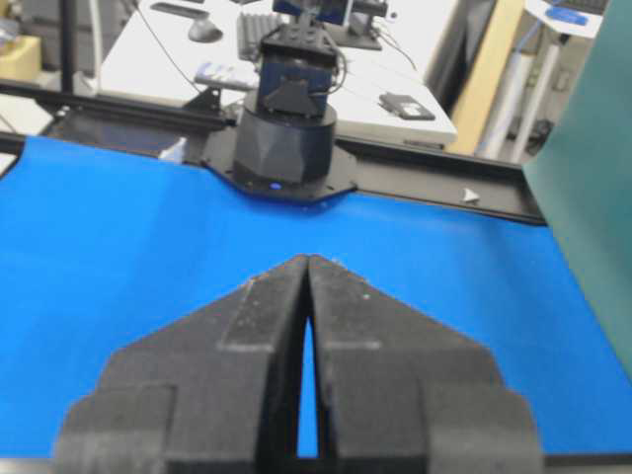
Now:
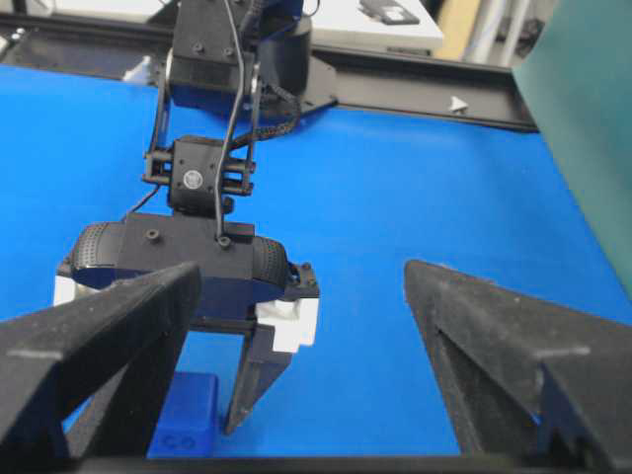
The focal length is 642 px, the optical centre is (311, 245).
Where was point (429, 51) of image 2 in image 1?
[442, 146]
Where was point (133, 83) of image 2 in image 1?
[168, 161]
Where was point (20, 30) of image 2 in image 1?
[66, 108]
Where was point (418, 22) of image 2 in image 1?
[433, 118]
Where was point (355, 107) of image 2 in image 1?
[372, 193]
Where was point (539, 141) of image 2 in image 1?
[547, 235]
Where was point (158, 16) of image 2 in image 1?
[193, 102]
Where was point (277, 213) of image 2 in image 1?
hidden
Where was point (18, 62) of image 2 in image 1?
[64, 137]
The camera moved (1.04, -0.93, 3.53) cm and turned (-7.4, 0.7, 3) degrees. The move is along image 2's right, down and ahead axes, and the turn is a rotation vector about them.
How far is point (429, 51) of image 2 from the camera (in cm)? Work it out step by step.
Match in image 1: (442, 146)
Lens distortion: small
Corrected for the turn = (442, 146) rotated by (7.4, -0.7, -3) degrees = (430, 52)
Disparity in x = 430 − 429 = 1 px, too small to triangulate
Depth by eye ≈ 124.1 cm
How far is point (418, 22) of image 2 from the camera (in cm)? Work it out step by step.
Match in image 1: (433, 118)
Lens distortion: small
Corrected for the turn = (433, 118) rotated by (7.4, -0.7, -3) degrees = (420, 23)
Disparity in x = 420 − 418 = 2 px, too small to triangulate
Depth by eye ≈ 115.8 cm
